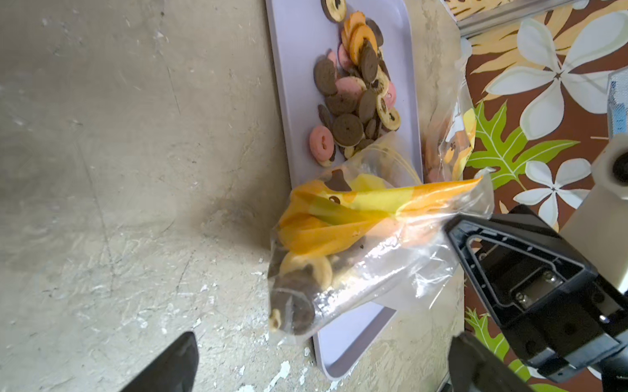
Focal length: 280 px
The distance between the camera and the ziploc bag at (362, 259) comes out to 16.6 centimetres.
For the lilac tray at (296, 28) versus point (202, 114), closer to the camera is point (202, 114).
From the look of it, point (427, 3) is 48.8 centimetres from the camera.
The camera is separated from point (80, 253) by 14.1 centimetres.
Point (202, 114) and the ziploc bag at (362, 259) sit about 13.2 centimetres from each other.
